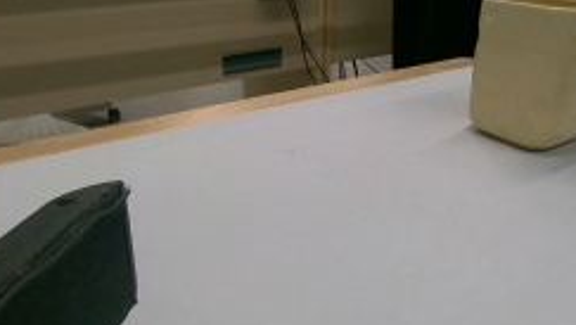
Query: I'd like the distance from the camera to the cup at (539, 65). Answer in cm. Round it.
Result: Approx. 36 centimeters
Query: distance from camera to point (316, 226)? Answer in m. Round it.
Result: Approx. 0.30 meters
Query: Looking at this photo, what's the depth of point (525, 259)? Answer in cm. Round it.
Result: Approx. 27 centimeters
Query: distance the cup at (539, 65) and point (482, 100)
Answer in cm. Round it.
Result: Approx. 6 centimeters
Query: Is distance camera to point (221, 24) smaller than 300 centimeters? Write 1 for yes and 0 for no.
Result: 1
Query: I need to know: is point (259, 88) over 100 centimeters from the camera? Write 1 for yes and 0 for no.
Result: 1
